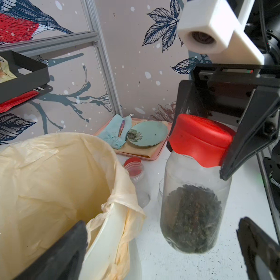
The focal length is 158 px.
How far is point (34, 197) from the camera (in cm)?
29.5
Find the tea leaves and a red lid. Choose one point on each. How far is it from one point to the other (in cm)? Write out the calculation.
Tea leaves: pixel (191, 218), depth ≈ 15.8 cm
Red lid: pixel (200, 138), depth ≈ 13.7 cm
Difference across the image ≈ 7.6 cm
Depth difference = 15.8 − 13.7 = 2.1 cm
Total distance = √(difference across the image² + depth difference²) = √(7.6² + 2.1²) = 7.9 cm
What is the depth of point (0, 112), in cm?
32.2
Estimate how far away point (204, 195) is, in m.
0.150
